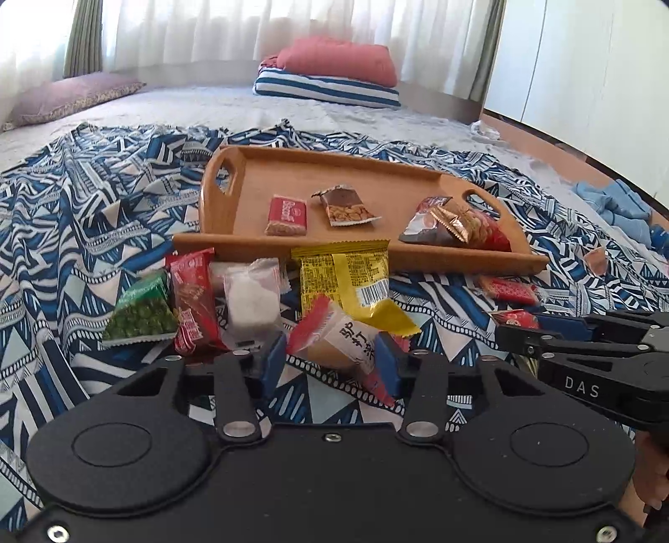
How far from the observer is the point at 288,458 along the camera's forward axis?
0.052 meters

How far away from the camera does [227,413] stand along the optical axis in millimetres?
64

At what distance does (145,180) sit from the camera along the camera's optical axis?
0.306 m

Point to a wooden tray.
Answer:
(338, 237)

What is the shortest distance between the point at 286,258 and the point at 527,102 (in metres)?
1.478

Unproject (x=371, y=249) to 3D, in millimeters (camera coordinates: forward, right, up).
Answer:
(230, 28, 10)

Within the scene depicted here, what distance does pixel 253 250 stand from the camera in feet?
0.724

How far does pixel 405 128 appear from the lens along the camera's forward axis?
94.8cm

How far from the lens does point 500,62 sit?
4.096ft

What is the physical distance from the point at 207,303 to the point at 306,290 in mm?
67

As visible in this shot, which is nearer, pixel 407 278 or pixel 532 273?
pixel 407 278

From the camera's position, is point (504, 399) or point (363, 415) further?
point (363, 415)

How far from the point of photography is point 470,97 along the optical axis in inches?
62.30

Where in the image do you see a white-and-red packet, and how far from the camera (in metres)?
[343,345], 0.146 metres

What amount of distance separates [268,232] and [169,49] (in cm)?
161.6

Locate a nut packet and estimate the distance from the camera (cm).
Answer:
(347,207), 31.0 cm

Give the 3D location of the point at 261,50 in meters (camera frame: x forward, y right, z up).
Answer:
(1.286, -0.358, 1.078)

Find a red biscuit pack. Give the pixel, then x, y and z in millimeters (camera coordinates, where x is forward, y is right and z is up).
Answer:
[287,215], at (279, -41, 43)

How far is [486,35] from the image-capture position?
4.366ft

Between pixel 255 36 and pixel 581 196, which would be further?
pixel 255 36

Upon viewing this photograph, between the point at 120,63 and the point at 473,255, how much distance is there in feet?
6.120
